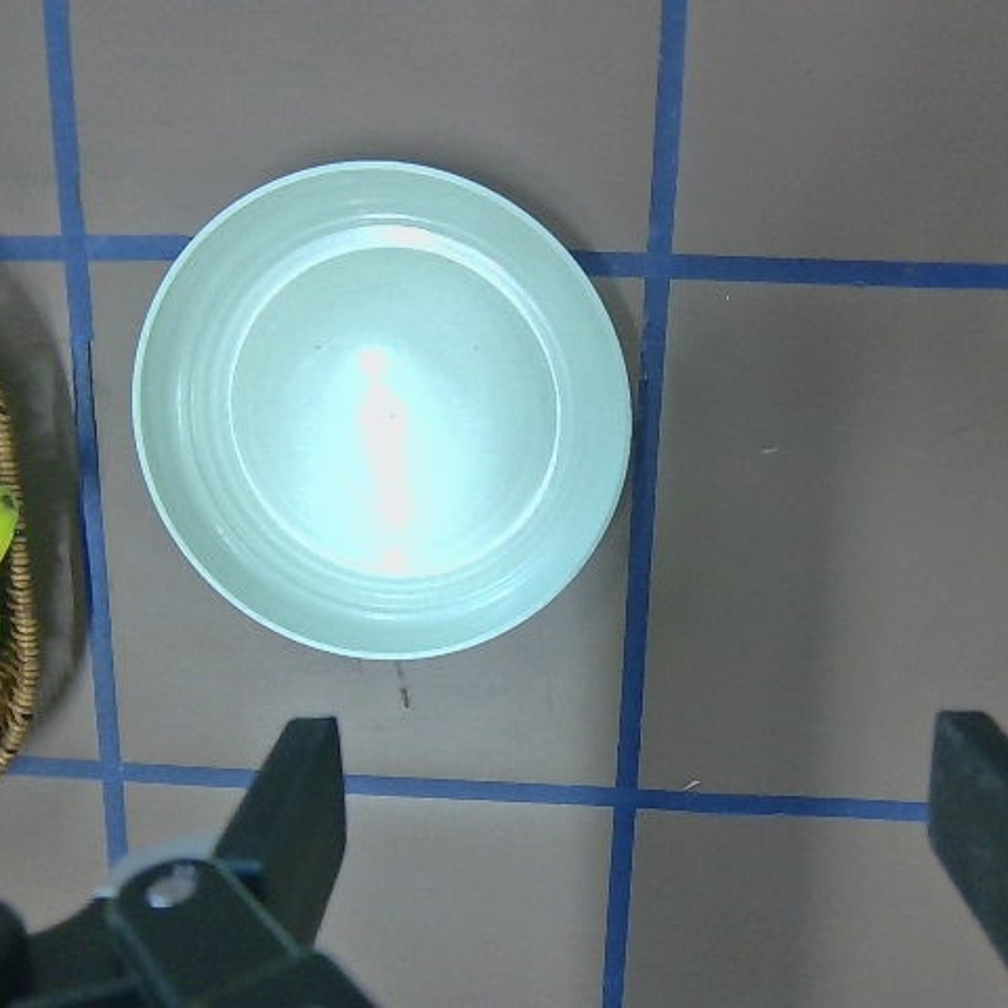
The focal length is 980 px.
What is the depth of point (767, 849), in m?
0.453
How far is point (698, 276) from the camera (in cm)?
39.5
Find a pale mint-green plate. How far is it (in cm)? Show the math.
Location: (383, 408)
Edges: (133, 409), (628, 409)
Size in pixels = 628 - 133 = 495 px
Actual size ~ 19.6 cm
Distance from the camera = focal length * actual size / size in pixels = 980 * 19.6 / 495 = 38.8 cm
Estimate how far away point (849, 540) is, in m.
0.417
